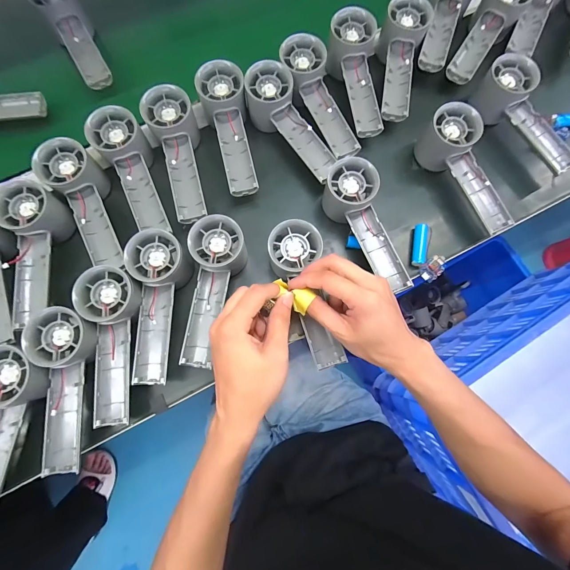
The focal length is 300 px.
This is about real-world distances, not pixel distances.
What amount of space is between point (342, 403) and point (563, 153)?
444mm

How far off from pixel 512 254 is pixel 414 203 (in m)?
0.583

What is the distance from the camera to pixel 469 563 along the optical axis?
0.780 feet

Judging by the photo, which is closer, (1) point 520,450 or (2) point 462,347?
(1) point 520,450

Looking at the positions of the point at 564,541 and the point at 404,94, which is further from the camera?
the point at 404,94

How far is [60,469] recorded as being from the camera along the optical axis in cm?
29.3

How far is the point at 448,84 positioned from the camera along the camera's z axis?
16.21 inches

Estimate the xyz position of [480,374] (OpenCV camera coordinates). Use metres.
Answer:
(0.297, 0.135, 0.458)

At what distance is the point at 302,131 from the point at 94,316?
0.318m

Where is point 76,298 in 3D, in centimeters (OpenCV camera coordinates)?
(-20.8, 1.4, 30.0)

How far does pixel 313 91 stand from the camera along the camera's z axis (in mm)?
379

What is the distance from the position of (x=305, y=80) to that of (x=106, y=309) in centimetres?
35.2

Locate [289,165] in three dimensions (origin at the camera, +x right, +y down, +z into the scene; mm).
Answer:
(6, -156, 395)

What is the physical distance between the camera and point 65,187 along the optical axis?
0.331 metres

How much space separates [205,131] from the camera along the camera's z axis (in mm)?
408

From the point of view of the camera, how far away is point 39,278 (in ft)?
1.089

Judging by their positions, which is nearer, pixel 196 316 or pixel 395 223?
pixel 196 316

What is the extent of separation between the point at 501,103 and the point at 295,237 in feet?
1.044

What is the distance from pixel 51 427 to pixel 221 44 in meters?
1.099

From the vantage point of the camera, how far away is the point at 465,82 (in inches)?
15.36

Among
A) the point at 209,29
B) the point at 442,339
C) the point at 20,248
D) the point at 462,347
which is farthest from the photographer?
the point at 209,29

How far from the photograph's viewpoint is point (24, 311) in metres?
0.324

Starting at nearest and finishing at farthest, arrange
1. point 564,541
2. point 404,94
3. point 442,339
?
1. point 564,541
2. point 404,94
3. point 442,339
